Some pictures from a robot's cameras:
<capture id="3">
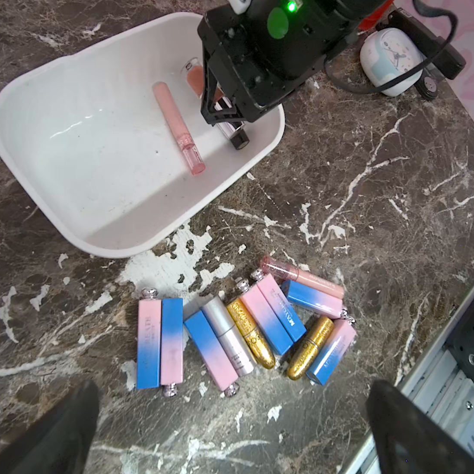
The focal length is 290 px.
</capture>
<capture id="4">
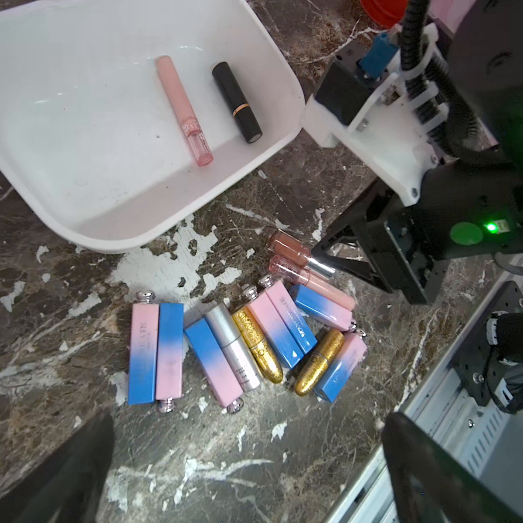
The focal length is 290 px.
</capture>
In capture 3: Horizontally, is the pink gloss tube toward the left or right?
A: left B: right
A
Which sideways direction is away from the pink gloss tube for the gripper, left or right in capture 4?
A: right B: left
A
